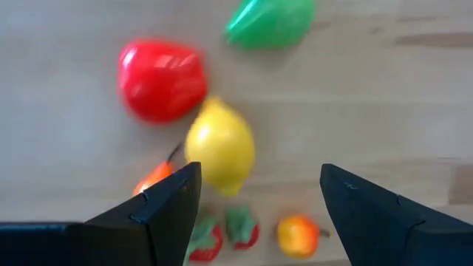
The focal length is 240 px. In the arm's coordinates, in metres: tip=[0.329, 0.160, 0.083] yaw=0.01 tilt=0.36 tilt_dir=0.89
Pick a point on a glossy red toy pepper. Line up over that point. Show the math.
Glossy red toy pepper: pixel (161, 80)
Going straight down, the gripper lands at: (242, 163)
Gap right in the image ≈ -0.046 m
Gap up in the image ≈ 0.049 m
Image right, in the arm's axes = (cos(yaw), sin(yaw)) = (cos(0.01), sin(0.01)) = (1.000, 0.010)
Image up, in the arm's axes = (-sin(yaw), cos(yaw)) = (-0.010, 1.000)
Move = gap right · image right + gap up · image up = -0.046 · (1.000, 0.010) + 0.049 · (-0.010, 1.000) = (-0.046, 0.049) m
New position = tip + move = (0.329, 0.160) + (-0.046, 0.049) = (0.283, 0.209) m
Length of the move = √((-0.046)² + 0.049²) = 0.067 m
Lined up already (within 0.02 m)? 0.067 ≥ 0.02, so no
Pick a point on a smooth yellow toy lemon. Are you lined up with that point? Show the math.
Smooth yellow toy lemon: pixel (220, 156)
Going straight down, the gripper lands at: (242, 163)
Gap right in the image ≈ -0.013 m
Gap up in the image ≈ 0.005 m
Image right, in the arm's axes = (cos(yaw), sin(yaw)) = (cos(0.01), sin(0.01)) = (1.000, 0.010)
Image up, in the arm's axes = (-sin(yaw), cos(yaw)) = (-0.010, 1.000)
Move = gap right · image right + gap up · image up = -0.013 · (1.000, 0.010) + 0.005 · (-0.010, 1.000) = (-0.013, 0.005) m
New position = tip + move = (0.329, 0.160) + (-0.013, 0.005) = (0.316, 0.165) m
Length of the move = √((-0.013)² + 0.005²) = 0.014 m
Lined up (within 0.02 m)? 0.014 < 0.02, so yes
